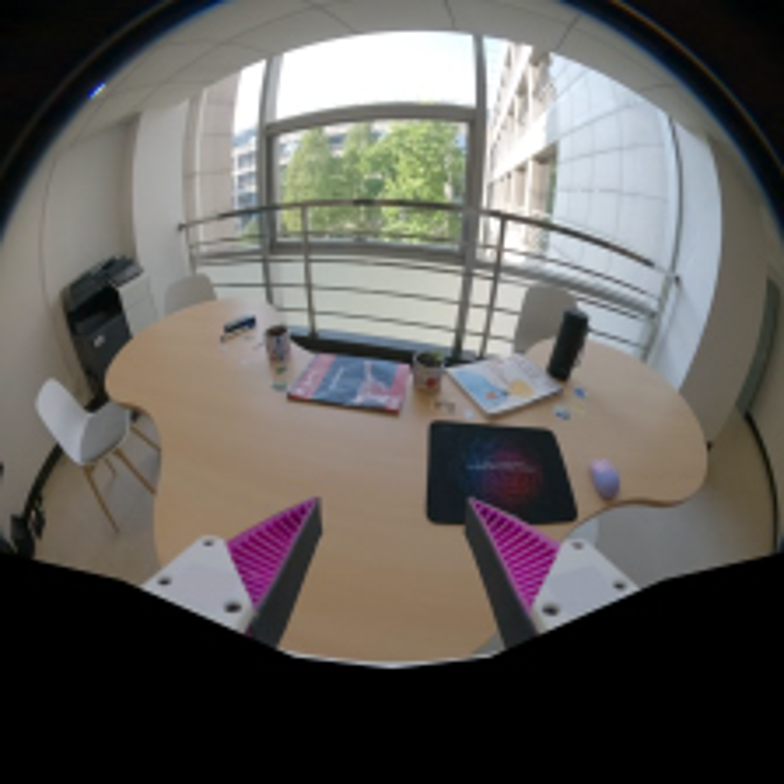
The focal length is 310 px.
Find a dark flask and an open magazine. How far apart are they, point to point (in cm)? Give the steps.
Dark flask: at (568, 341), depth ≈ 75.5 cm
Open magazine: at (344, 383), depth ≈ 77.6 cm
Offset across the image ≈ 63.0 cm
Depth offset = 77.6 − 75.5 = 2.1 cm
Straight-line distance = √(offset across the image² + depth offset²) = √(63.0² + 2.1²) = 63.0 cm
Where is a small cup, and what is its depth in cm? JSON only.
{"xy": [428, 369], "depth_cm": 70.5}
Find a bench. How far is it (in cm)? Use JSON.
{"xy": [246, 439], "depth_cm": 61.1}
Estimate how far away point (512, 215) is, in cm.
150.0
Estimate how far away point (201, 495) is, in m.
0.483
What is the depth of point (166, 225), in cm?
175.5
